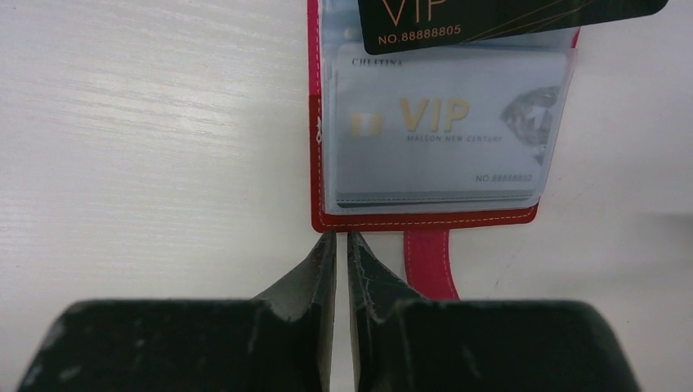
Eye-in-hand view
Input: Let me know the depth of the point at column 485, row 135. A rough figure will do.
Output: Roughly 5 inches
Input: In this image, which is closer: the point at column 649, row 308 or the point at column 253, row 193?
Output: The point at column 253, row 193
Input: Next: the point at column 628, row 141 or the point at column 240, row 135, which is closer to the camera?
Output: The point at column 240, row 135
